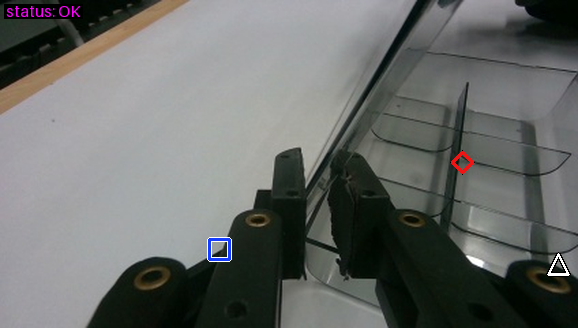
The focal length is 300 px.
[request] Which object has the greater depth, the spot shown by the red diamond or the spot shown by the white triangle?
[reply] The spot shown by the red diamond
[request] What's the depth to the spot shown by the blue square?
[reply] About 18 cm
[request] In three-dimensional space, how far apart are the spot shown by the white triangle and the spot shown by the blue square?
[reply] About 19 cm
